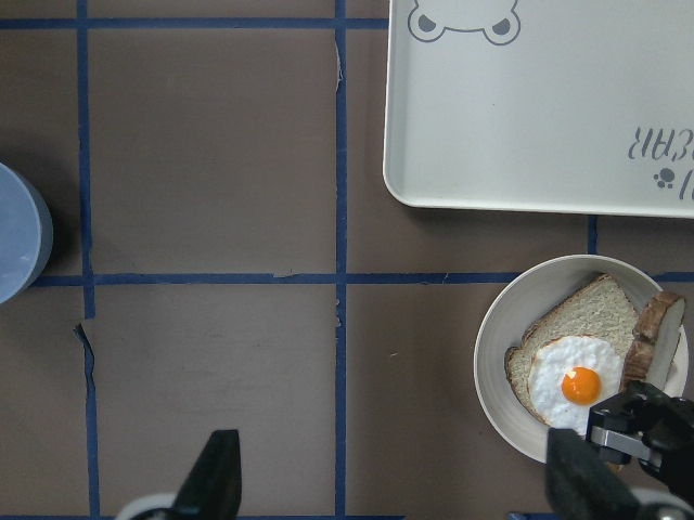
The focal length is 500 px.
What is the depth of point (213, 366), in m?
0.481
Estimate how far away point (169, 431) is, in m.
0.484
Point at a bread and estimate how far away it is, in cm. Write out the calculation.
Pixel: (656, 329)
Edges: (642, 381), (669, 293)
Size in pixels = √((669 - 642)² + (381 - 293)²) = 92 px
Actual size ≈ 6.9 cm
Distance = focal length × actual size / size in pixels = 500 × 6.9 / 92 = 37.5 cm
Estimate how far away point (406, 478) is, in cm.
48.9
